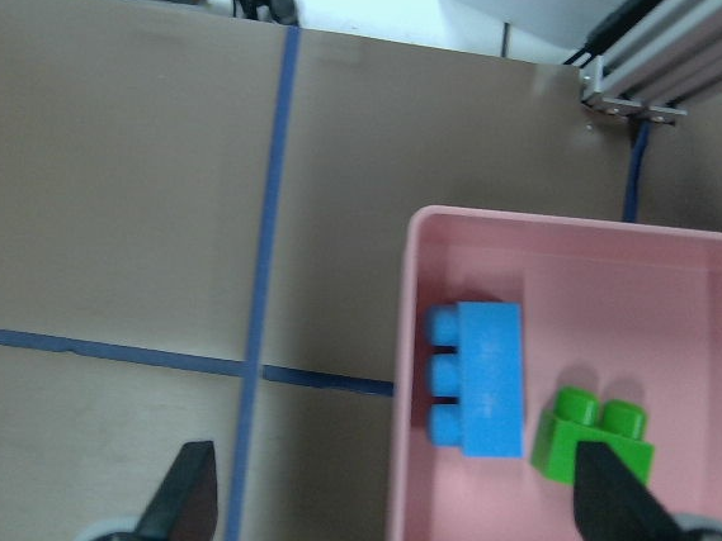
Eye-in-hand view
Q: Based on this wrist cam shot, is the box at (638, 313) left of where the TCP is now? Write 1 for yes and 0 for no.
A: 0
Q: Is the green block positioned to the left or right of the gripper in this frame?
A: Right.
Q: Along the approach direction, how far is the box at (638, 313) past the fingertips? Report lengths in centimetres. Write numbers in words.
A: Twenty-four centimetres.
Q: Still short of the green block after the jaws advance 50 centimetres straight ahead? Write 1 for yes and 0 for no.
A: 0
